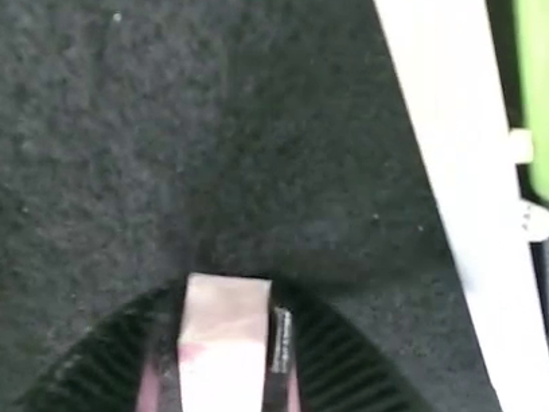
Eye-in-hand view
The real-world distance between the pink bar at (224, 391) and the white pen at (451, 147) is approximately 2.7 inches.
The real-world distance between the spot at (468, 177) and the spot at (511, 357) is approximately 1.9 inches.
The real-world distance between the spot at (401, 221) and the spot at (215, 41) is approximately 1.8 inches.
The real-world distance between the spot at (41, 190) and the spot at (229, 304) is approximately 1.6 inches.
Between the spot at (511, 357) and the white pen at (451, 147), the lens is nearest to the white pen at (451, 147).
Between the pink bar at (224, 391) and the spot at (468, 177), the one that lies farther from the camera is the pink bar at (224, 391).
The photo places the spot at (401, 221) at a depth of 4.3 inches.
